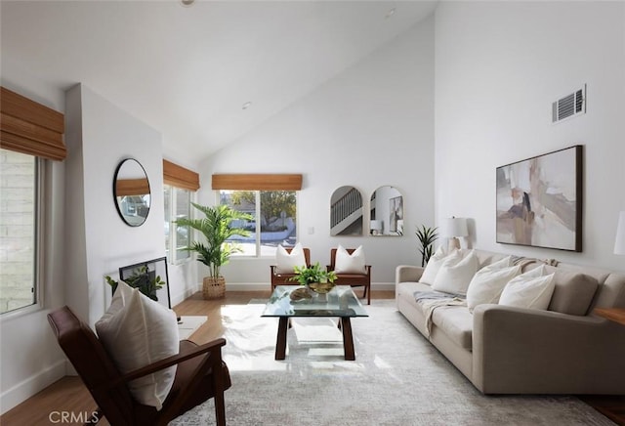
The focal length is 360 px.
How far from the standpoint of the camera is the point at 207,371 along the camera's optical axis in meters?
1.94

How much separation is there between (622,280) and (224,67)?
3.95 m

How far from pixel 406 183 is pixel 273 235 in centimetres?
254

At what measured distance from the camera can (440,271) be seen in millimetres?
4062

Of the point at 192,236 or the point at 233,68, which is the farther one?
the point at 192,236

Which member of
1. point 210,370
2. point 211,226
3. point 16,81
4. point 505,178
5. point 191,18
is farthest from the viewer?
point 211,226

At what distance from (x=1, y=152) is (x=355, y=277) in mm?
4190

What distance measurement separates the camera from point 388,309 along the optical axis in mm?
4941

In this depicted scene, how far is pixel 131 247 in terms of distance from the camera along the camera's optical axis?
3.74 m

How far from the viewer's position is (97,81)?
3033 millimetres

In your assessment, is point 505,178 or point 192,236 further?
point 192,236

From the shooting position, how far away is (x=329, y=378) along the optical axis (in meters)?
2.79

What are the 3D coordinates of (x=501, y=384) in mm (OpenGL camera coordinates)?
(1299, -1178, -2465)

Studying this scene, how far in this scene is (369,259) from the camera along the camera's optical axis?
6.33 meters

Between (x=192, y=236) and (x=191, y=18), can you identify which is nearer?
(x=191, y=18)

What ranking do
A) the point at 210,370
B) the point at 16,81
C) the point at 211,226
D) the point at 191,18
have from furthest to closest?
the point at 211,226 > the point at 191,18 > the point at 16,81 > the point at 210,370

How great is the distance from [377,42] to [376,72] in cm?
50

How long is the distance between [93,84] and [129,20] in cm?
72

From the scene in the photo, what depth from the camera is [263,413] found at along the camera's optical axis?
7.54 feet

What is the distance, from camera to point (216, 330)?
4043 millimetres

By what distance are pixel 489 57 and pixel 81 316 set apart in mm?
5048

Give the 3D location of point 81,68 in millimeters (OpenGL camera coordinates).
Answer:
(-1813, 1131, -2814)

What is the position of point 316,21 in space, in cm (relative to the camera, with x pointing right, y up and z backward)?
(5, 223, -416)
